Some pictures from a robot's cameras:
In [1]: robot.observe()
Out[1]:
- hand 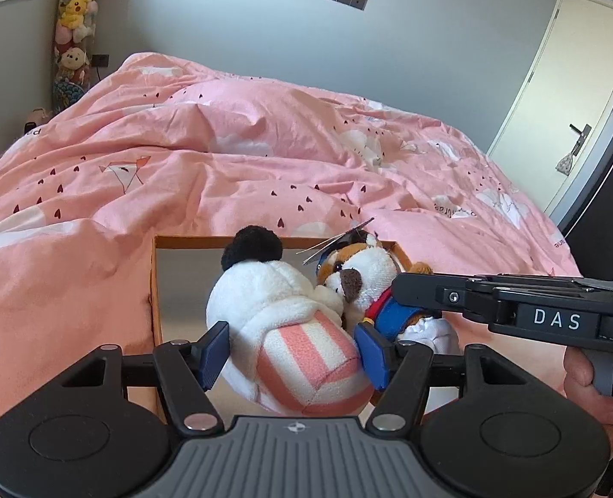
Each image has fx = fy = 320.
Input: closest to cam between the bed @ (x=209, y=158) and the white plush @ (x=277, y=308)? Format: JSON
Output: {"answer": "white plush"}
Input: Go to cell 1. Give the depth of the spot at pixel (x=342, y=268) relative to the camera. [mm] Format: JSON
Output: {"answer_mm": 195}
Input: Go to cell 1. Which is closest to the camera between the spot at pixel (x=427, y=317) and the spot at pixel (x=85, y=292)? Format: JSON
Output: {"answer": "spot at pixel (x=427, y=317)"}
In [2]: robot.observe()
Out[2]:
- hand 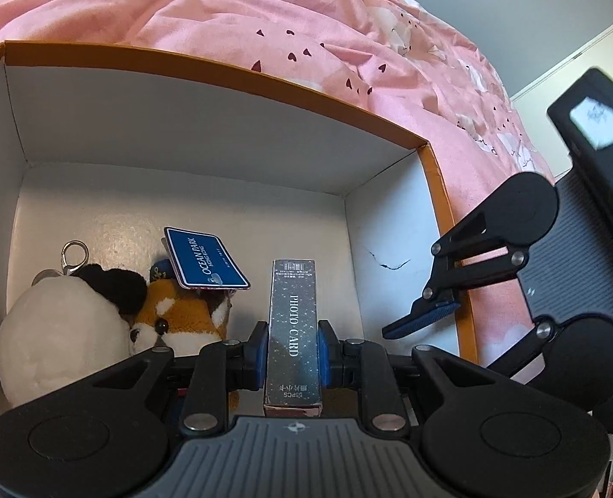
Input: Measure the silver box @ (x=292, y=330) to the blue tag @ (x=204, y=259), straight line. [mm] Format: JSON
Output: {"answer_mm": 71}
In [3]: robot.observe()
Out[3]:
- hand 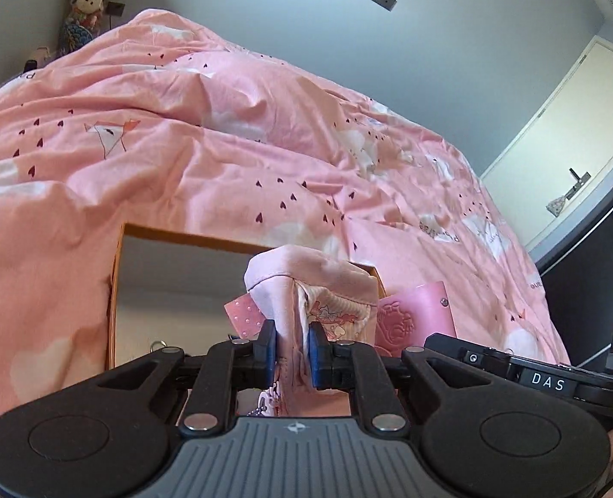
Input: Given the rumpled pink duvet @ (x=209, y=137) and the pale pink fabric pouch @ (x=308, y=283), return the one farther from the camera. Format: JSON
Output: {"answer": "rumpled pink duvet"}
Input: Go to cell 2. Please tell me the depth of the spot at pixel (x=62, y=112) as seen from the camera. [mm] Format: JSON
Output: {"answer_mm": 133}
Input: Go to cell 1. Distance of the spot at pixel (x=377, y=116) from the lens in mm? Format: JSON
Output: {"answer_mm": 1146}
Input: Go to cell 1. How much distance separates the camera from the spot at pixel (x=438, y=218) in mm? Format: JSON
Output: {"answer_mm": 530}
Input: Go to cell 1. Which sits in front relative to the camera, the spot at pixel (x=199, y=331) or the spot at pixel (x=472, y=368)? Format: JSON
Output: {"answer": "spot at pixel (x=472, y=368)"}
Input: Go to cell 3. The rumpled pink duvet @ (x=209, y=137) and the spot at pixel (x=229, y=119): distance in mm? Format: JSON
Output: {"answer_mm": 66}
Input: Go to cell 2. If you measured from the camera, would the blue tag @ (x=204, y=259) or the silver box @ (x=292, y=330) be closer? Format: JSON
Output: {"answer": "silver box"}
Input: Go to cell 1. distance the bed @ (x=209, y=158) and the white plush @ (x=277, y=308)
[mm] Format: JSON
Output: {"answer_mm": 525}
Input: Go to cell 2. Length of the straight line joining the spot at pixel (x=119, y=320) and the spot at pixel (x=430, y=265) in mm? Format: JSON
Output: {"answer_mm": 214}
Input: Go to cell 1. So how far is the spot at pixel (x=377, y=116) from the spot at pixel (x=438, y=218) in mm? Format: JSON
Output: {"answer_mm": 768}
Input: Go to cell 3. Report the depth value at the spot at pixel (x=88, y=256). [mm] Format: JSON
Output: {"answer_mm": 281}
